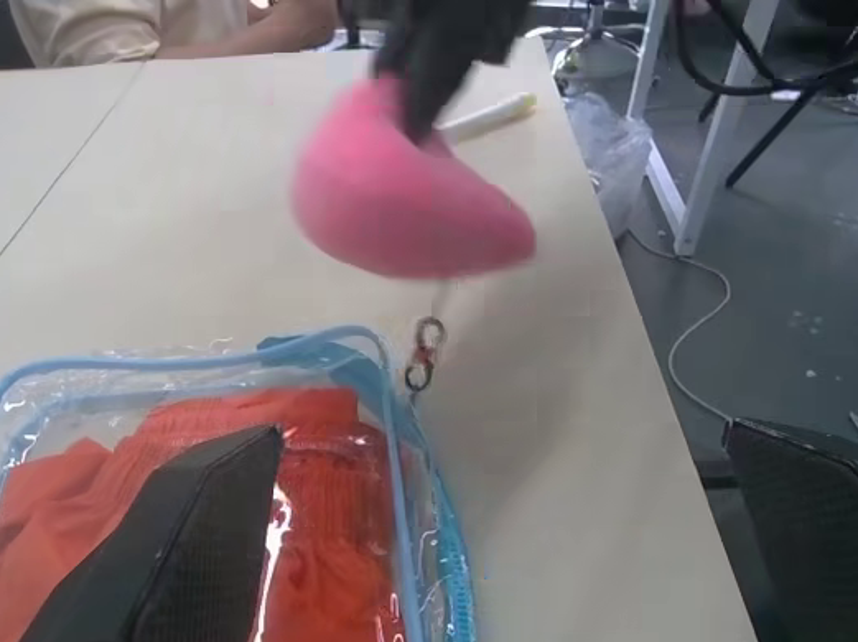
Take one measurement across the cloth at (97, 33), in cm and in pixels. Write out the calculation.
Actual size: about 27.8 cm
Endpoints: (20, 33), (229, 33)
Size in the image = 229 - 20 = 209 px
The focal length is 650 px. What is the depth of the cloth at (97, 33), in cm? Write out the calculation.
Depth = focal length * actual size / size in the image = 650 * 27.8 / 209 = 86.5 cm
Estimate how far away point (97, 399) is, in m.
0.306
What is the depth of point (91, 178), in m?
0.484
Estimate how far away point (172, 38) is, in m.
0.849
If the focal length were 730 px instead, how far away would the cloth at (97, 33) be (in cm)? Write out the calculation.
Depth = focal length * actual size / size in the image = 730 * 27.8 / 209 = 97.1 cm
